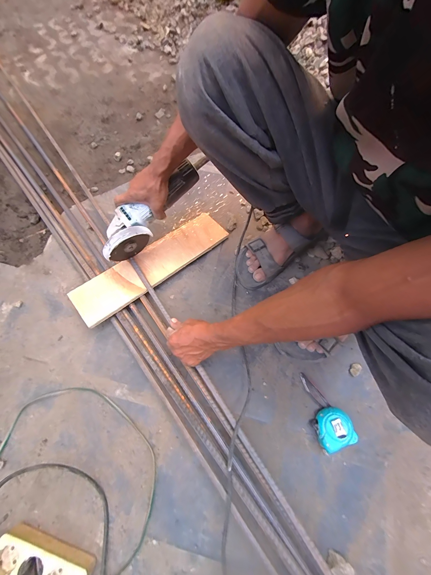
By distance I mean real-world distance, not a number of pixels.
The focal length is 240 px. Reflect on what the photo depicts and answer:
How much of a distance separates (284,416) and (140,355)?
32.8 centimetres

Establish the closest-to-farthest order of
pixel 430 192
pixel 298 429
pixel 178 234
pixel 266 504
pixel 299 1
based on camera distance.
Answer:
pixel 430 192 < pixel 299 1 < pixel 266 504 < pixel 298 429 < pixel 178 234

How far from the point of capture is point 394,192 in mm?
235

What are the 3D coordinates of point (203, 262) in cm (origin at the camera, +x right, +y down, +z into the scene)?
(-3.3, -6.5, 63.2)

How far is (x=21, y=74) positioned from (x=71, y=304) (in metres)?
1.13

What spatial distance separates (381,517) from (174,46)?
5.519 feet

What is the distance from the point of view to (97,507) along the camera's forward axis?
43.7 cm

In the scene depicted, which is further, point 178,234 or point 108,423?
point 178,234

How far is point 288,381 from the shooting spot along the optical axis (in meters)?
0.52

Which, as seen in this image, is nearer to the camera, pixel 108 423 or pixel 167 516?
pixel 167 516

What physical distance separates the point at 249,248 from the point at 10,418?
2.075 feet

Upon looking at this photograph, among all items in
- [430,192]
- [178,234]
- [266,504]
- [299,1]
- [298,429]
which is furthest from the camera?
[178,234]

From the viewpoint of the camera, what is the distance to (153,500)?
440 millimetres

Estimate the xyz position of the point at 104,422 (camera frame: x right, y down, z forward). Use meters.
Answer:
(-0.226, 0.276, 0.489)

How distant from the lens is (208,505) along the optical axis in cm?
43.4

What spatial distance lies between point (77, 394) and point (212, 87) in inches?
23.11

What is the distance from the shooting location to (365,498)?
1.453 feet

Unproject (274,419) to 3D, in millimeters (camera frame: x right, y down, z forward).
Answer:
(122, 271, 492)

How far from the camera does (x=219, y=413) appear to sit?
1.490ft

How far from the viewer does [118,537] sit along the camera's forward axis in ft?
1.37

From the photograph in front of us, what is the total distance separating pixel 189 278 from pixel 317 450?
45.8 cm

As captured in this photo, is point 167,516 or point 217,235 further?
point 217,235

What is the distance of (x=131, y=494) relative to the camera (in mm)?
443
